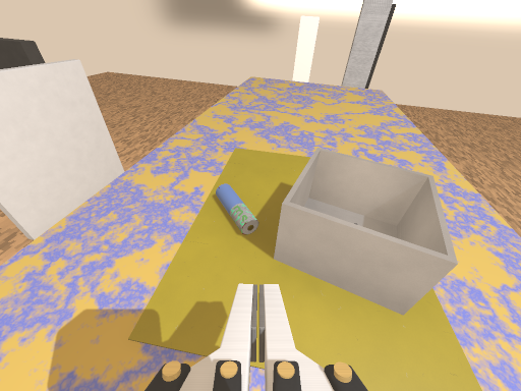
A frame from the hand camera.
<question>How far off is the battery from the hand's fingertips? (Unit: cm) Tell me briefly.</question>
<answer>13.2 cm, roughly.</answer>
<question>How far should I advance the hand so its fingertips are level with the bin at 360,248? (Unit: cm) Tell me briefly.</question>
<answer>The bin: 4.9 cm.</answer>
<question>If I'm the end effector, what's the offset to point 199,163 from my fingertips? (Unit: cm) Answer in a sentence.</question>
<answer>The fingertips need to go 9.4 cm to the left, 7.7 cm up and 24.4 cm forward.</answer>
